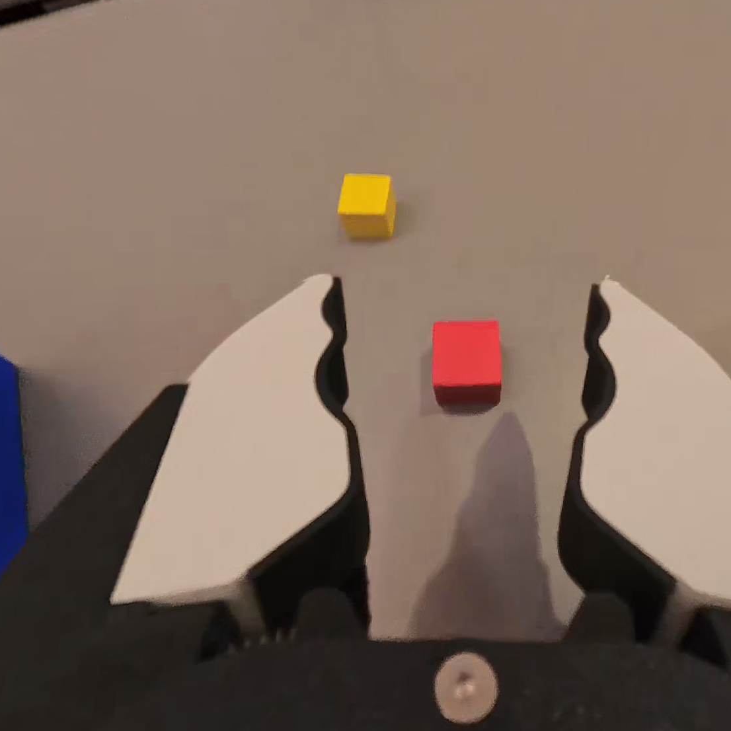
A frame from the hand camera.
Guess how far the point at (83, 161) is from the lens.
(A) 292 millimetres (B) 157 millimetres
(A)
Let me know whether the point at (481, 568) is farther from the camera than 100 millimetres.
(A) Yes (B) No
(A)
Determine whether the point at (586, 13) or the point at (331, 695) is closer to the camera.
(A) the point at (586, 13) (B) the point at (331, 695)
(B)
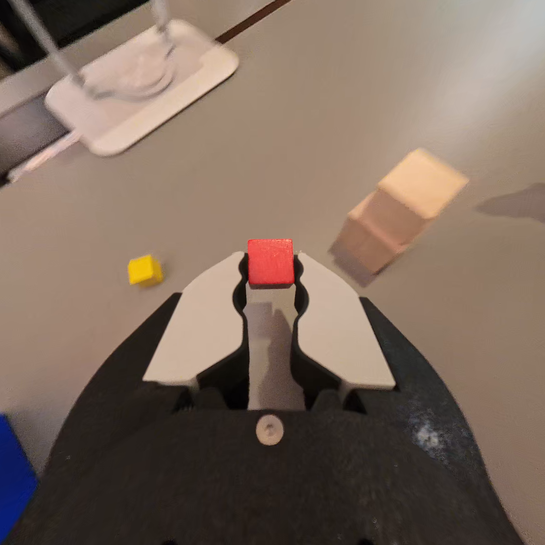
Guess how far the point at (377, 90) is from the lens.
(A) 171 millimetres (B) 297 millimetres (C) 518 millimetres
(B)
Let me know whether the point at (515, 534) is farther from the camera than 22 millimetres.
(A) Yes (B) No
(A)
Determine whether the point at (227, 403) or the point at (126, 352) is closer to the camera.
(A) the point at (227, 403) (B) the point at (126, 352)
(B)
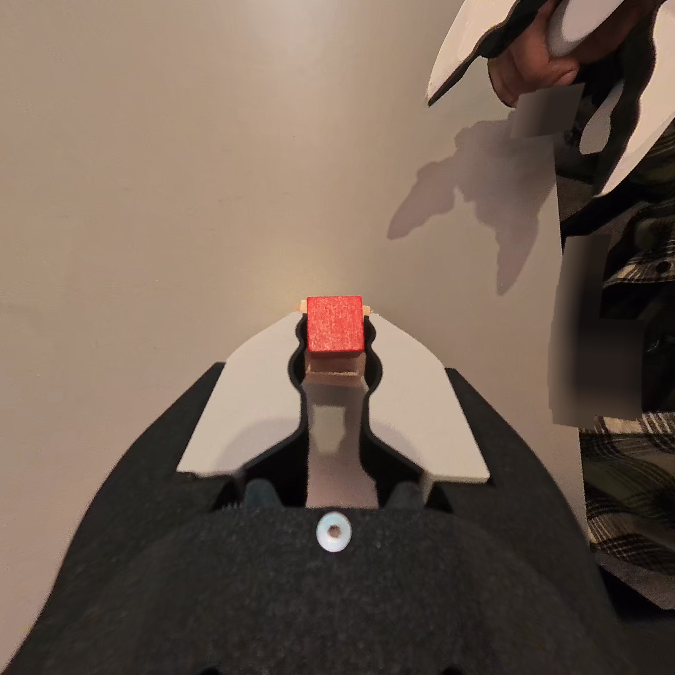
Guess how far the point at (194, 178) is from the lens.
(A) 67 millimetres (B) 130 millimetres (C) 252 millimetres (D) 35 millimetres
(C)
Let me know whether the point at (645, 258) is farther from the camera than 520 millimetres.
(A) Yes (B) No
(B)
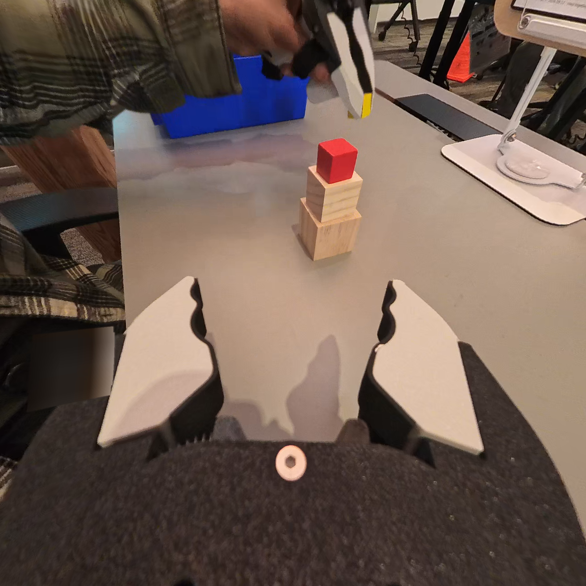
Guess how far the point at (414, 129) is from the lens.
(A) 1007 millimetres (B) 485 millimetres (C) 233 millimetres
(B)
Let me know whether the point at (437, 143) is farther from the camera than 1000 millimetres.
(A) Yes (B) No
(B)
